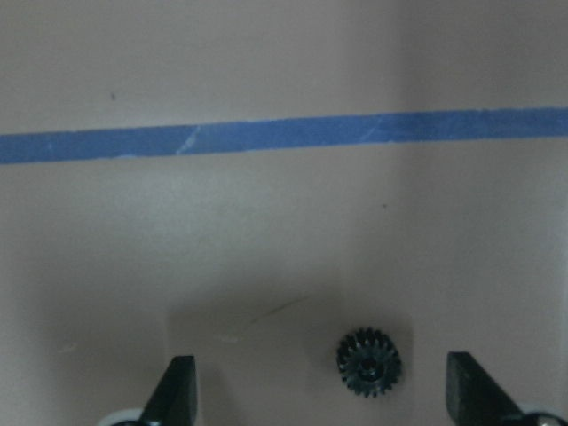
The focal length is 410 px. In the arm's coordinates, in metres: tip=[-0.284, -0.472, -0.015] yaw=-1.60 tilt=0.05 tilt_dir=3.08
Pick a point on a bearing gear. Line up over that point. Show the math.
Bearing gear: pixel (367, 361)
Going straight down, the gripper lands at: (318, 361)
Error right in the picture ≈ 0.017 m
Error up in the picture ≈ 0.007 m
Picture right, in the arm's axes = (cos(yaw), sin(yaw)) = (cos(-1.60), sin(-1.60)) = (-0.029, -1.000)
Picture up, in the arm's axes = (-sin(yaw), cos(yaw)) = (1.000, -0.029)
Move = error right × picture right + error up × picture up = 0.017 × (-0.029, -1.000) + 0.007 × (1.000, -0.029) = (0.007, -0.017) m
Goal = tip + move = (-0.284, -0.472) + (0.007, -0.017) = (-0.277, -0.489) m
Length of the move = √(0.007² + (-0.017)²) = 0.018 m
Lined up before moving (within 0.02 m)? 0.018 < 0.02, so yes
